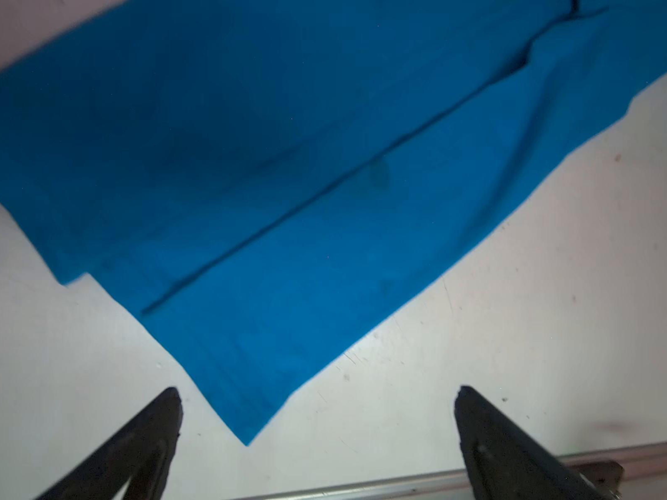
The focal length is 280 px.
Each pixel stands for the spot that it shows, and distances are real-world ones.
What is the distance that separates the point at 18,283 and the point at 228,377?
13.5 centimetres

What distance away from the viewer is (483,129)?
0.737ft

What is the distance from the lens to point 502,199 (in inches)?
9.78

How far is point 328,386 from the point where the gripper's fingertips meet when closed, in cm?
15.1

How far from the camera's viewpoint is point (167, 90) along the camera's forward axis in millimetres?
155

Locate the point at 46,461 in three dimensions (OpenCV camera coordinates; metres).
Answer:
(-0.188, 0.129, 0.174)

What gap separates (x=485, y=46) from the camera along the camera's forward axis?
21.1 centimetres

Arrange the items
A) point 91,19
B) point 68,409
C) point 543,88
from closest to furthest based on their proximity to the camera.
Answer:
point 91,19 < point 68,409 < point 543,88

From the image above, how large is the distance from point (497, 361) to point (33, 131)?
0.397 metres

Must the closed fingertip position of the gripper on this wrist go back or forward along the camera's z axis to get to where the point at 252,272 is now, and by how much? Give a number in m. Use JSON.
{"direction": "forward", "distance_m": 0.097}

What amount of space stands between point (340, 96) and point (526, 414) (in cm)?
36.9

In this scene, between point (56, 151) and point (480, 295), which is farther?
point (480, 295)

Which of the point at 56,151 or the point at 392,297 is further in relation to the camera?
the point at 392,297

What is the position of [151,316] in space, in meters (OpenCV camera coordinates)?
(-0.119, 0.040, 0.176)

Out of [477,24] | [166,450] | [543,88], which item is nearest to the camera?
[166,450]

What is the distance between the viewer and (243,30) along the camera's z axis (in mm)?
161

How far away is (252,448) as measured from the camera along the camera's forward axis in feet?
0.731

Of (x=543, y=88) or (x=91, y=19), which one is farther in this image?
(x=543, y=88)

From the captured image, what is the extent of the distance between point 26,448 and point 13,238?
127mm

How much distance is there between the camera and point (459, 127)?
0.217 meters

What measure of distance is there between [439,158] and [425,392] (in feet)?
0.652

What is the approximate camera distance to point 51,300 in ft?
0.514

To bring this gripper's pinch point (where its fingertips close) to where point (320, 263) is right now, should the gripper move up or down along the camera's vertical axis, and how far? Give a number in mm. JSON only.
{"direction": "up", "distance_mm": 40}

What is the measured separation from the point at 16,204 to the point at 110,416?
13.6 centimetres

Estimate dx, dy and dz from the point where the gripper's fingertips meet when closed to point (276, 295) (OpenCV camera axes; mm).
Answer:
(-36, -19, 106)

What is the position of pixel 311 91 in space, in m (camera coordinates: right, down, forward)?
(-0.015, -0.096, 0.180)

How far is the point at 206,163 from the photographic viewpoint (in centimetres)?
16.9
